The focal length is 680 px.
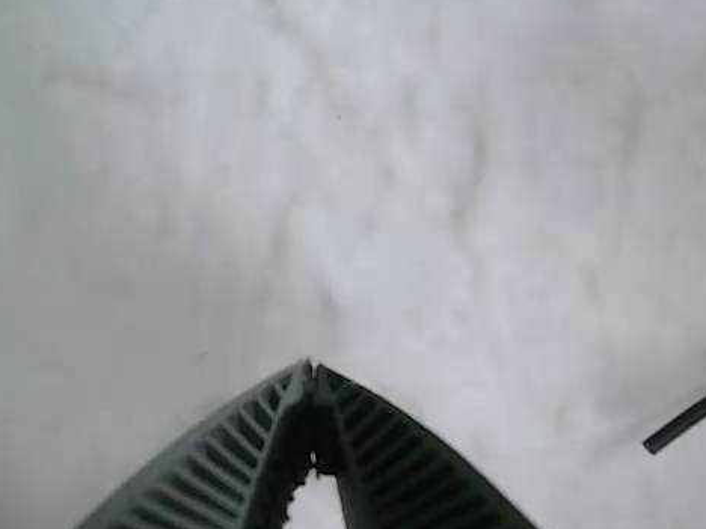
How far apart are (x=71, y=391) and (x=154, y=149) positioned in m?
0.06

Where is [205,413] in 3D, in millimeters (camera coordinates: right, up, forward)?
(-33, -34, 156)

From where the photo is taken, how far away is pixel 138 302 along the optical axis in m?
0.16

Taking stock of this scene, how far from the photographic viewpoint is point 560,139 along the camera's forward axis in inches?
5.60

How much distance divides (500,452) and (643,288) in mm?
46

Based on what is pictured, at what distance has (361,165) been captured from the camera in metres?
0.15

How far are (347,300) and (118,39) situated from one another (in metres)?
0.08

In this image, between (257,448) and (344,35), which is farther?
(344,35)

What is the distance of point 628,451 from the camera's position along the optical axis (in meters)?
0.14

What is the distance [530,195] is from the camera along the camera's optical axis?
0.472ft

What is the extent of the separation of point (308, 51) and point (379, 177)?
0.03m

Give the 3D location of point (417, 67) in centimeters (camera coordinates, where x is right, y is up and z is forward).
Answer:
(1.4, 4.2, 14.5)

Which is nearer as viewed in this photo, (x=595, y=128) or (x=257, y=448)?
(x=257, y=448)

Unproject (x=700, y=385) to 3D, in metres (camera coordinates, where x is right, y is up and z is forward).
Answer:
(0.072, -0.025, 0.142)

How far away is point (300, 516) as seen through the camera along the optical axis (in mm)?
154

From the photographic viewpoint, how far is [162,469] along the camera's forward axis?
97mm

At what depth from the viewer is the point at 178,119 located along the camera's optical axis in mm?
152

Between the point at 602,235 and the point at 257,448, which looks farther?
the point at 602,235

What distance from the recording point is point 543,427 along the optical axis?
0.15 meters

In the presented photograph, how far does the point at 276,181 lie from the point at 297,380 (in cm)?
4.9

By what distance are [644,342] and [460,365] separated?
3.8 centimetres
